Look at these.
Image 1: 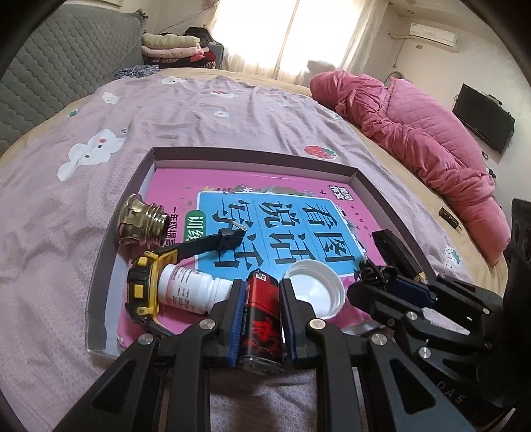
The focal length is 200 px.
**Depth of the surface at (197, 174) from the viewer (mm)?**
229 mm.

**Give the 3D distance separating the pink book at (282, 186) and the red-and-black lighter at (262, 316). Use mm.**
I get 183 mm.

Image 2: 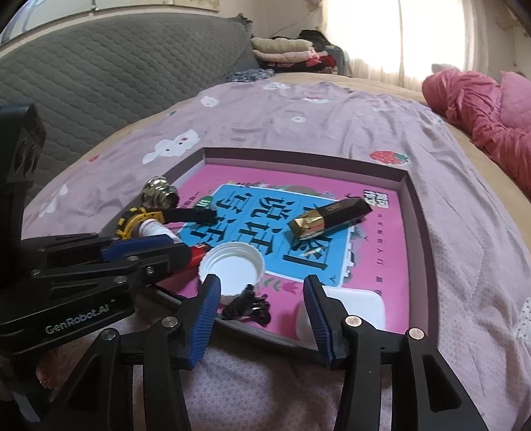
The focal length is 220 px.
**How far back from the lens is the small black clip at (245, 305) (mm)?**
Its depth is about 129 mm.

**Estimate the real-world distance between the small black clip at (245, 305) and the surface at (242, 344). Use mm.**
Best guess: 33 mm.

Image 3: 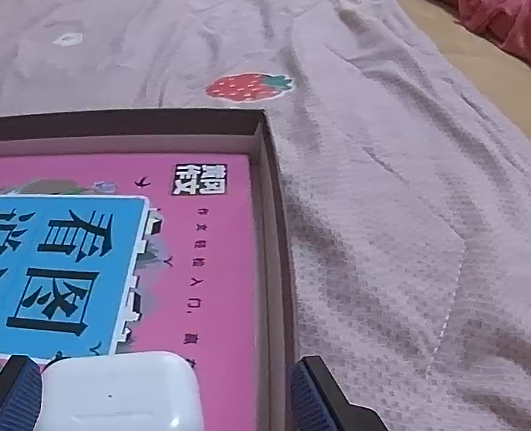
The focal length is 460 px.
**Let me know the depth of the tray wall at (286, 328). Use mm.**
I'd say 162 mm.

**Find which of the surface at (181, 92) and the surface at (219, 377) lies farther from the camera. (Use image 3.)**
Looks like the surface at (181, 92).

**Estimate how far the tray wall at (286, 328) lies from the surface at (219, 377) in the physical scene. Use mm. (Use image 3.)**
About 33 mm apart.

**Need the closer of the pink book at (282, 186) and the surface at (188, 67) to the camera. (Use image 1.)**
The pink book at (282, 186) is the nearer one.

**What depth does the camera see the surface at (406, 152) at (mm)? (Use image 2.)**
The depth is 329 mm.

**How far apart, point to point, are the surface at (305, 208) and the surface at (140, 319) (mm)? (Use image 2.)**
roughly 195 mm

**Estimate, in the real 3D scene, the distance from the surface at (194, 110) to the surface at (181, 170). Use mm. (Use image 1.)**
I get 256 mm.

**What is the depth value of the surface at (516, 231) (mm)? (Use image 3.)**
254 mm from the camera.

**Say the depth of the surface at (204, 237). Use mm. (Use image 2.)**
Somewhere near 207 mm.

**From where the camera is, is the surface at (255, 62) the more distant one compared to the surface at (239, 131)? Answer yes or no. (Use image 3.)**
yes

